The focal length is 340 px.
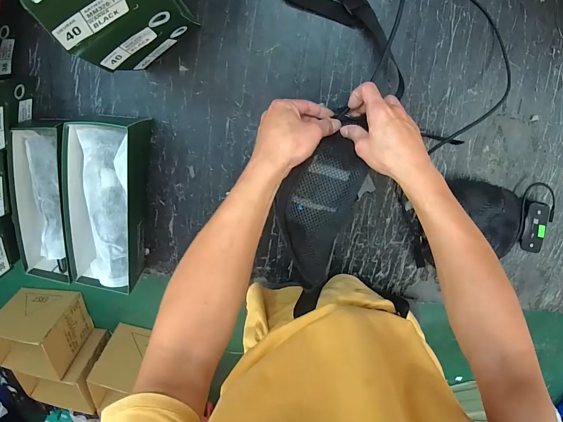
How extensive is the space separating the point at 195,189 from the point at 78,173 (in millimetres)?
207

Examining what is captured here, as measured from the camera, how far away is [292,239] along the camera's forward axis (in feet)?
1.573

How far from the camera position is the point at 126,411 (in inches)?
8.70

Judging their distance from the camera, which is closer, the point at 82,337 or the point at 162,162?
the point at 162,162

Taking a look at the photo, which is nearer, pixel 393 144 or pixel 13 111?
pixel 393 144

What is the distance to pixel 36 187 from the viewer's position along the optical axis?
49.5 centimetres

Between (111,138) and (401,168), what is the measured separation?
410 mm

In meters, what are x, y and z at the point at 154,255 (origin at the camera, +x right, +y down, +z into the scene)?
(-0.247, 0.081, 0.619)

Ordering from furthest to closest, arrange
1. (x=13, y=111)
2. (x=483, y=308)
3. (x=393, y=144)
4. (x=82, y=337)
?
(x=82, y=337), (x=13, y=111), (x=393, y=144), (x=483, y=308)

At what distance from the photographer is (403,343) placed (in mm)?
340

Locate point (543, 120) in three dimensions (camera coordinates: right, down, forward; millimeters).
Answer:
(485, -198, 480)

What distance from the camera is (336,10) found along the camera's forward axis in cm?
44.8

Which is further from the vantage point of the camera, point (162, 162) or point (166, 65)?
point (162, 162)

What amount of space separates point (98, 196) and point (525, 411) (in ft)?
2.081

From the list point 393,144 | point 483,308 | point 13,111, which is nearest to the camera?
point 483,308

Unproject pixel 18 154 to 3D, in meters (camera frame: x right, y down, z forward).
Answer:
(-0.471, -0.125, 0.466)

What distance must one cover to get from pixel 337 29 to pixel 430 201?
0.304 metres

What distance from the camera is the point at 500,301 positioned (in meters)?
0.277

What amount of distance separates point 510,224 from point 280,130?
0.432 meters

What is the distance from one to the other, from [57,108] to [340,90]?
50.0cm

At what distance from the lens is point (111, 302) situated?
1560 mm

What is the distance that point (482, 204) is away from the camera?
49.0cm

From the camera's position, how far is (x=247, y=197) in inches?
13.74
